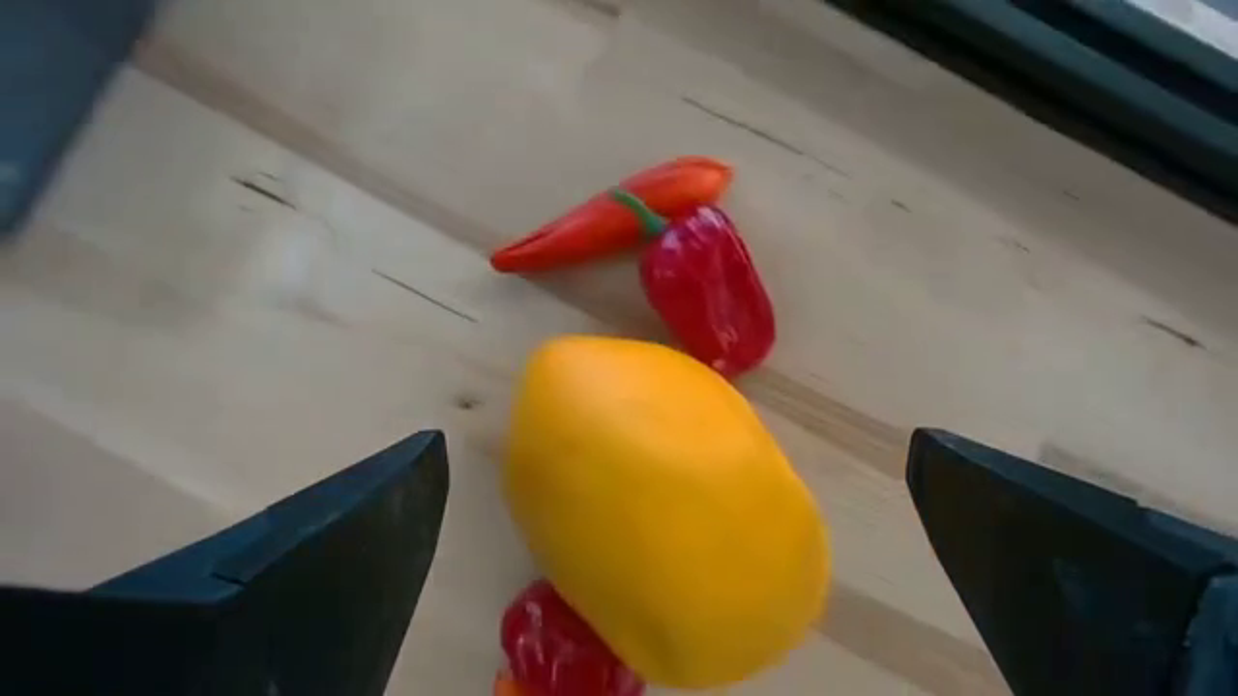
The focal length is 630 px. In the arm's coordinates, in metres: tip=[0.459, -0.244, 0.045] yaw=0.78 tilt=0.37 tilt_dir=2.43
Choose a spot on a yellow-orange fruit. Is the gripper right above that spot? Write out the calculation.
Yellow-orange fruit: at (666, 513)
Going straight down, the gripper lands at: (691, 457)
Error right in the image ~ -0.004 m
Error up in the image ~ -0.009 m
Image right, in the arm's axes = (cos(yaw), sin(yaw)) = (cos(0.78), sin(0.78)) = (0.711, 0.703)
Image up, in the arm's axes = (-sin(yaw), cos(yaw)) = (-0.703, 0.711)
Move = error right * image right + error up * image up = -0.004 * (0.711, 0.703) + (-0.009) * (-0.703, 0.711) = (0.003, -0.009) m
New position = tip + move = (0.459, -0.244) + (0.003, -0.009) = (0.462, -0.253) m
Length of the move = sqrt(0.003**2 + (-0.009)**2) = 0.009 m
Lined up (within 0.02 m)? 0.009 < 0.02, so yes
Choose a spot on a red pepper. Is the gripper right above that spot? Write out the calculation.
Red pepper: at (707, 287)
Going straight down, the gripper lands at: (691, 457)
Error right in the image ~ 0.005 m
Error up in the image ~ 0.033 m
Image right, in the arm's axes = (cos(yaw), sin(yaw)) = (cos(0.78), sin(0.78)) = (0.711, 0.703)
Image up, in the arm's axes = (-sin(yaw), cos(yaw)) = (-0.703, 0.711)
Move = error right * image right + error up * image up = 0.005 * (0.711, 0.703) + 0.033 * (-0.703, 0.711) = (-0.020, 0.027) m
New position = tip + move = (0.459, -0.244) + (-0.020, 0.027) = (0.439, -0.217) m
Length of the move = sqrt((-0.020)**2 + 0.027**2) = 0.034 m
Lined up (within 0.02 m)? 0.034 >= 0.02, so no
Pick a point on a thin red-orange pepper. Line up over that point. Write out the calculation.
Thin red-orange pepper: at (610, 219)
Going straight down, the gripper lands at: (691, 457)
Error right in the image ~ -0.015 m
Error up in the image ~ 0.049 m
Image right, in the arm's axes = (cos(yaw), sin(yaw)) = (cos(0.78), sin(0.78)) = (0.711, 0.703)
Image up, in the arm's axes = (-sin(yaw), cos(yaw)) = (-0.703, 0.711)
Move = error right * image right + error up * image up = -0.015 * (0.711, 0.703) + 0.049 * (-0.703, 0.711) = (-0.045, 0.024) m
New position = tip + move = (0.459, -0.244) + (-0.045, 0.024) = (0.414, -0.220) m
Length of the move = sqrt((-0.045)**2 + 0.024**2) = 0.051 m
Lined up before moving (within 0.02 m)? 0.051 >= 0.02, so no
